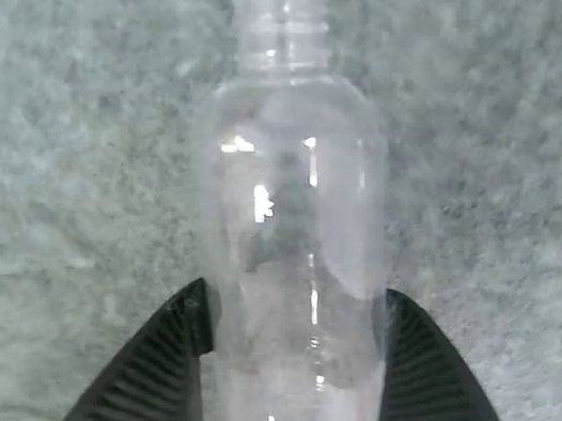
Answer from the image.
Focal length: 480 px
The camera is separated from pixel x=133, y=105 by 123 mm.
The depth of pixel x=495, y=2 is 113 mm.
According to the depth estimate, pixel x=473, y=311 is 144 mm from the camera.
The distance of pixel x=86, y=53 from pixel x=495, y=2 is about 98 mm.
